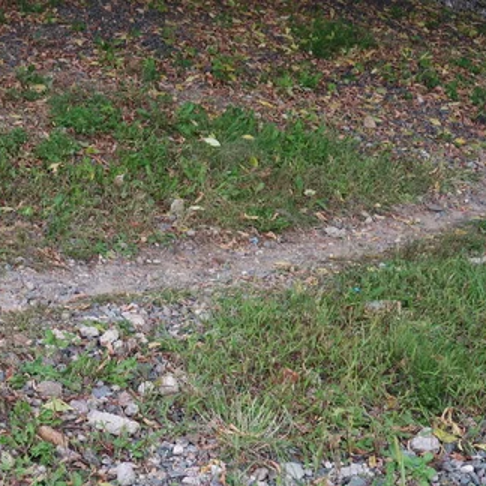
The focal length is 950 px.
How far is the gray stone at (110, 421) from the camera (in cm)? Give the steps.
Opposite edges: (86, 416), (139, 429)
True span ≈ 21.8 cm
Apparent span = √((139 − 86)² + (429 − 416)²) = 55 px
Distance from the camera = focal length × true span / apparent span = 950 × 21.8 / 55 = 376.5 cm
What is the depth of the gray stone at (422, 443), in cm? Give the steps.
Opposite edges: (408, 444), (440, 444)
True span ≈ 12.8 cm
Apparent span = 440 − 408 = 32 px
Distance from the camera = focal length × true span / apparent span = 950 × 12.8 / 32 = 380.0 cm
